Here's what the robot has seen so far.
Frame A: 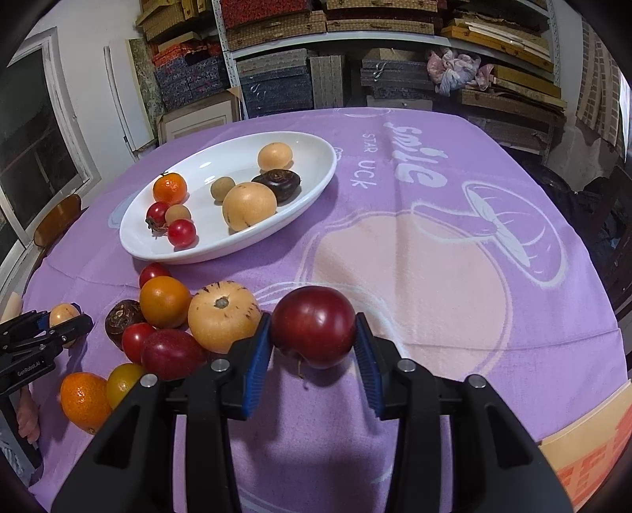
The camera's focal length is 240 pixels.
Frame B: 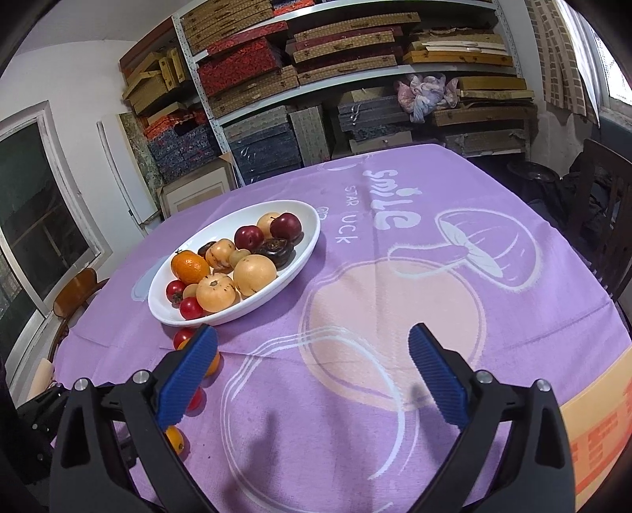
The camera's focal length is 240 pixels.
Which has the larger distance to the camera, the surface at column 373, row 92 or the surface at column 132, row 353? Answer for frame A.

surface at column 373, row 92

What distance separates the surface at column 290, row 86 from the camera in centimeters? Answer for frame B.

103

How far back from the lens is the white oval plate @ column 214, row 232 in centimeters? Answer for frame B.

40

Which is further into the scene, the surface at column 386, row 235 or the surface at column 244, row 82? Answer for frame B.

surface at column 244, row 82

